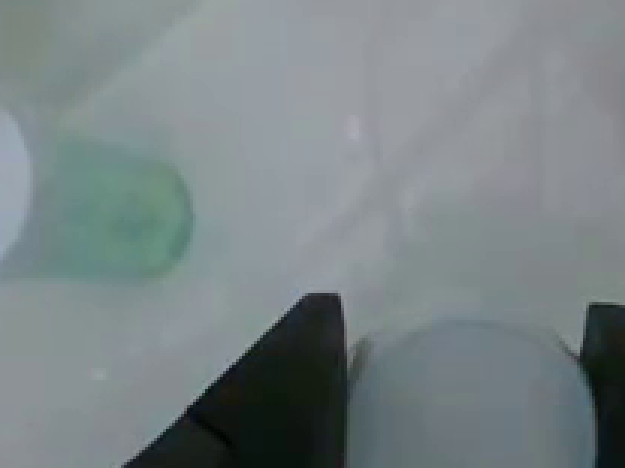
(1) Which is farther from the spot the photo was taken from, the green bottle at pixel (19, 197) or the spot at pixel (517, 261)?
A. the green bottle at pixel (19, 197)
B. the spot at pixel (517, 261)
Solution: B
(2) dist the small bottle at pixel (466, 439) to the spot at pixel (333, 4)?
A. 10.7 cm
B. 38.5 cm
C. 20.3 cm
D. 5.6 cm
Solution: A
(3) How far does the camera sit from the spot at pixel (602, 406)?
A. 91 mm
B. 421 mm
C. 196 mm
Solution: A
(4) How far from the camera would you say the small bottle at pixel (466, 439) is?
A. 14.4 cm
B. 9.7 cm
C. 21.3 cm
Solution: B
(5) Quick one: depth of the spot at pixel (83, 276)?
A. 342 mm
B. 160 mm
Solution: B
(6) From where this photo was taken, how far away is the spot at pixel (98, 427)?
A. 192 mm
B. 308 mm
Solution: A
